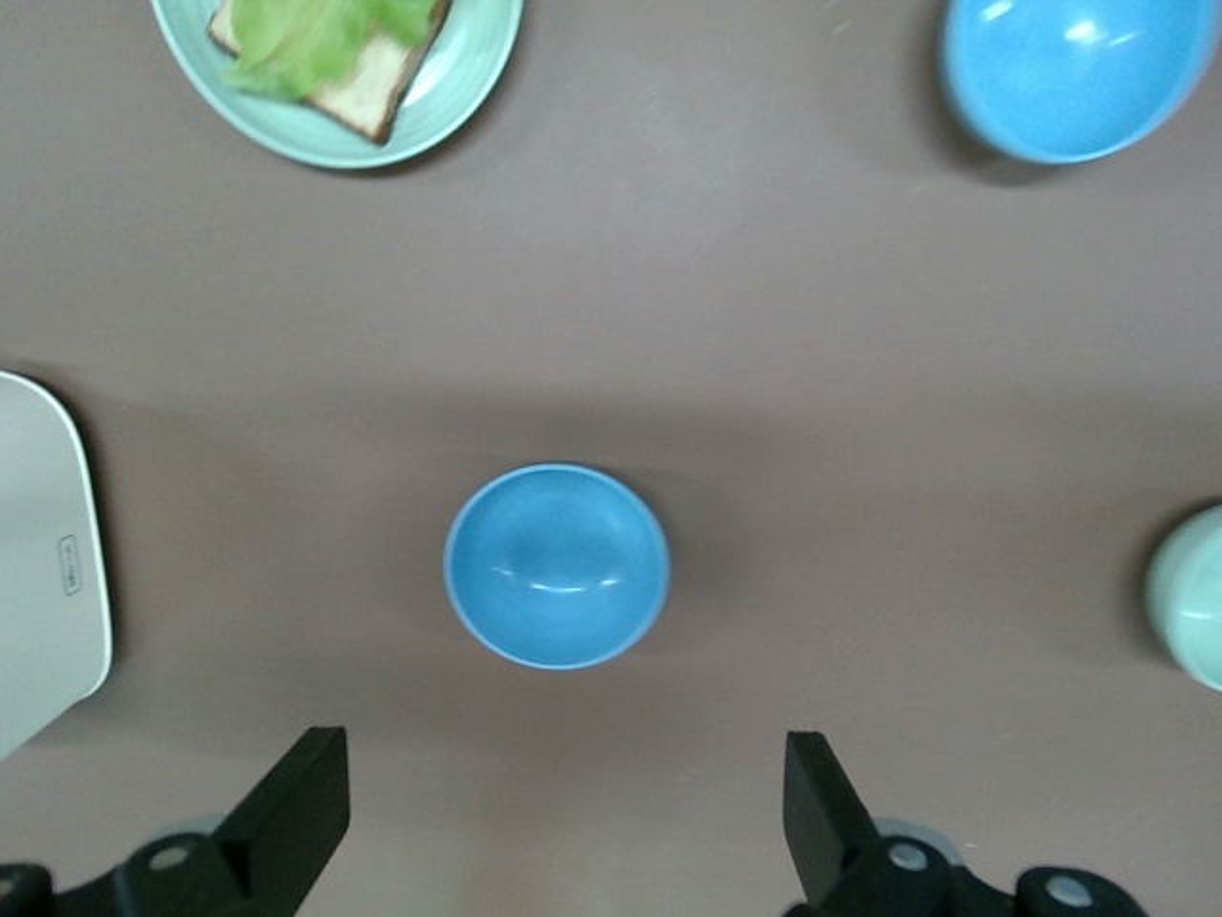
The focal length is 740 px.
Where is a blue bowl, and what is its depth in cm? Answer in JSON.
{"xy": [558, 562], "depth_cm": 49.4}
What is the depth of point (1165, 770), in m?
0.56
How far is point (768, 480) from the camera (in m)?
0.49
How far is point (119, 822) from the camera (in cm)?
55.8
